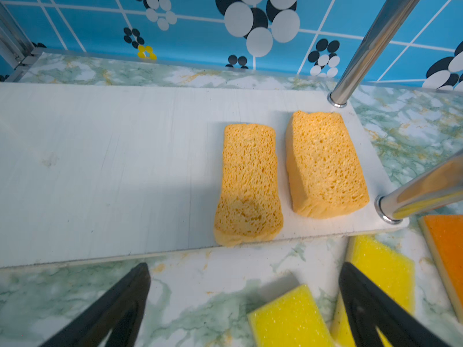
Lateral shift needed to align the end effector with the bright-yellow foam sponge located at 288,323?
(1) right by 45 mm
(2) left by 45 mm
1
Is the yellow sponge located at 386,266 on the left or right of the gripper as seen in the photo?
(1) right
(2) left
1
Vertical misalignment, gripper frame, to the bright-yellow foam sponge located at 288,323: how much and which way?
(1) down by 131 mm
(2) up by 131 mm
1
would 40 mm of forward travel leave the gripper short of the tan sponge located at 249,217
(1) No
(2) Yes
2
